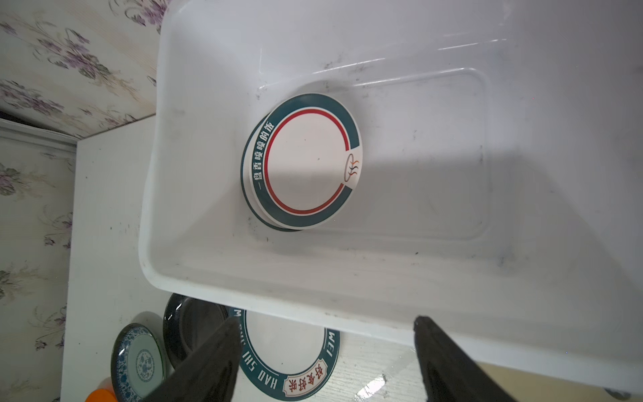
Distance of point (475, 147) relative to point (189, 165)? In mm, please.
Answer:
Approximately 352 millimetres.
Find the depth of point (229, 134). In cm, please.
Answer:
Approximately 34.9 centimetres.
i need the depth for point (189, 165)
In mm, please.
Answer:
Approximately 285 millimetres.
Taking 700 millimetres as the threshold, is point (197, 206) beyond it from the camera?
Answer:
Nope.
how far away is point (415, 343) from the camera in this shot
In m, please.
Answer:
Approximately 0.075 metres.
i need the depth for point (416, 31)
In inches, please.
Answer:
Approximately 10.9 inches.
